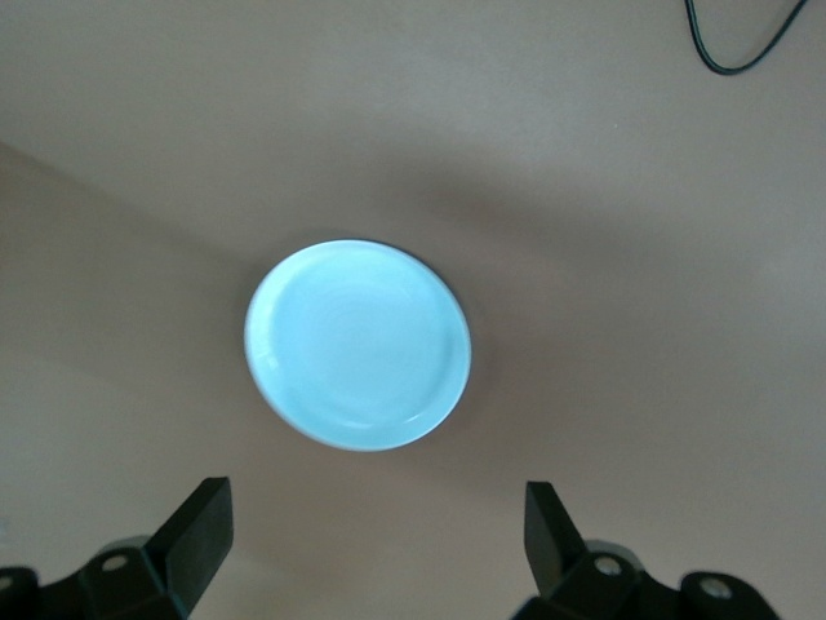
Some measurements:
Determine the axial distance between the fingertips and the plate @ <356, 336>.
roughly 0.262 m
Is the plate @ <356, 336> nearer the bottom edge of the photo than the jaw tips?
no
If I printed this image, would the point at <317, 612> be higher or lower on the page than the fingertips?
lower
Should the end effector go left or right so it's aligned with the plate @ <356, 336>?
left
